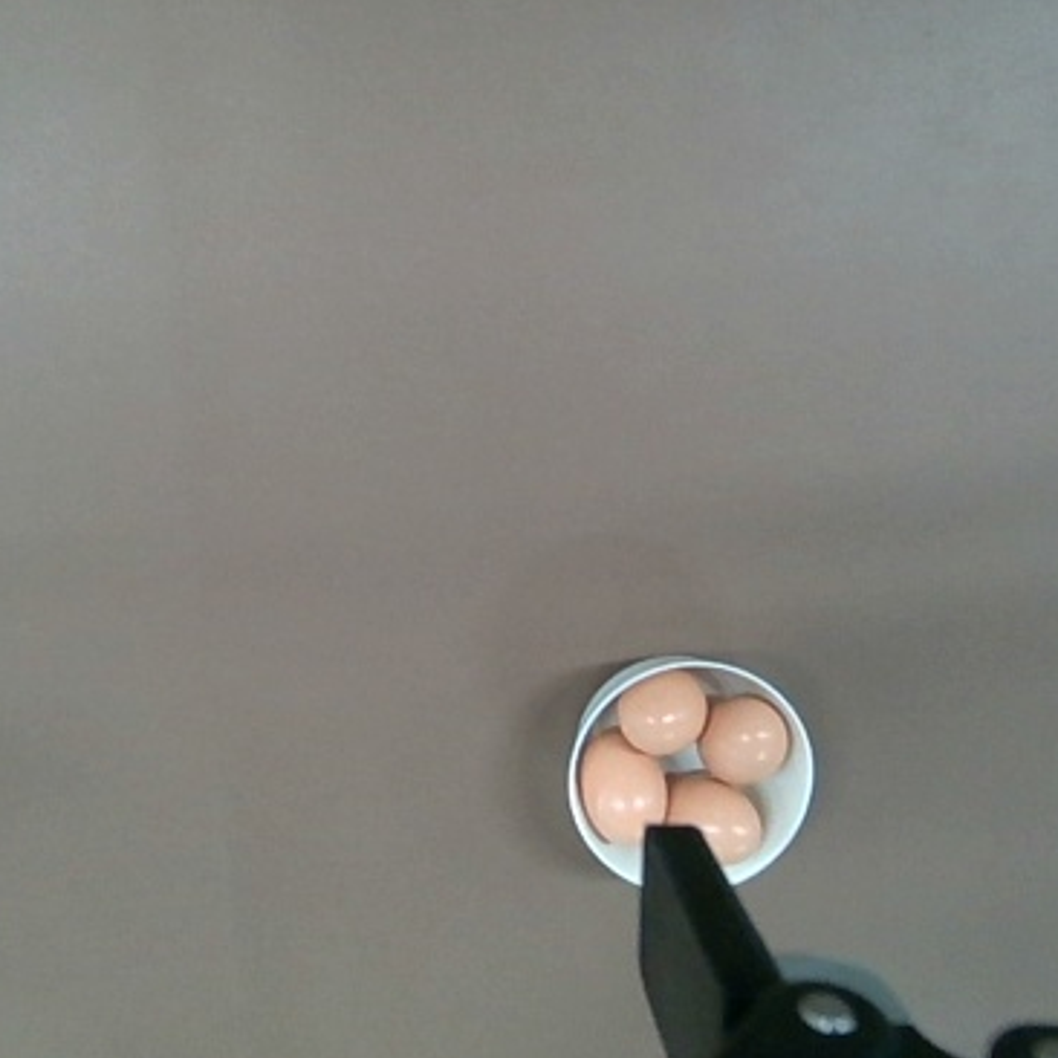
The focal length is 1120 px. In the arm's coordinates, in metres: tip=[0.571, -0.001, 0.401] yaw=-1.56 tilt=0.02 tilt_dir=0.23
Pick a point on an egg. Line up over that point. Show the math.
Egg: at (617, 781)
Spot straight below the gripper: (371, 479)
Error right in the picture ≈ 0.117 m
Error up in the picture ≈ -0.144 m
Picture right, in the arm's axes = (cos(yaw), sin(yaw)) = (cos(-1.56), sin(-1.56)) = (0.011, -1.000)
Picture up, in the arm's axes = (-sin(yaw), cos(yaw)) = (1.000, 0.011)
Move = error right × picture right + error up × picture up = 0.117 × (0.011, -1.000) + (-0.144) × (1.000, 0.011) = (-0.143, -0.119) m
Goal = tip + move = (0.571, -0.001) + (-0.143, -0.119) = (0.428, -0.120) m
Distance to move = √((-0.143)² + (-0.119)²) = 0.186 m
Already lined up (within 0.02 m)? 0.186 ≥ 0.02, so no
